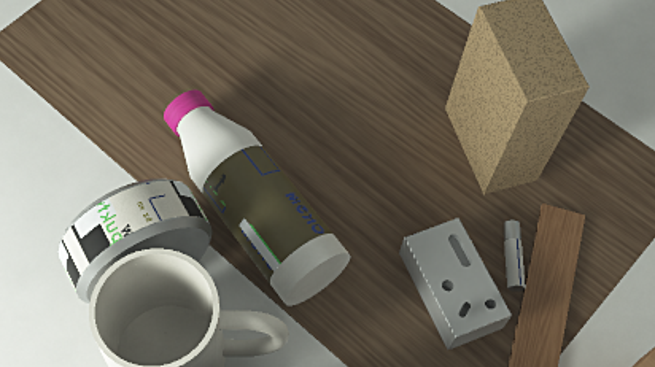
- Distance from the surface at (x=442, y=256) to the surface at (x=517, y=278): 1.9 inches
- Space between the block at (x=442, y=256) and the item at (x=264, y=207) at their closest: 1.4 inches
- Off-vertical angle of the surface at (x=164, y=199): 58°
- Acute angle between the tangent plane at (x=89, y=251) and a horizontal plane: 39°
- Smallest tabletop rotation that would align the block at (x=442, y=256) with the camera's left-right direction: 67°
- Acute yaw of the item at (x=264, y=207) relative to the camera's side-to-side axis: 53°
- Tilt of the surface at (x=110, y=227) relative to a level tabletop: 16°
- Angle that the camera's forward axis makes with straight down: 28°
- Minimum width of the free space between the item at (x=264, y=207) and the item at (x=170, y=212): 0.5 inches
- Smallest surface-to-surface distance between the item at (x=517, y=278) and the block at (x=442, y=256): 0.5 inches
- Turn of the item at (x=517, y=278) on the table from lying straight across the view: 89°
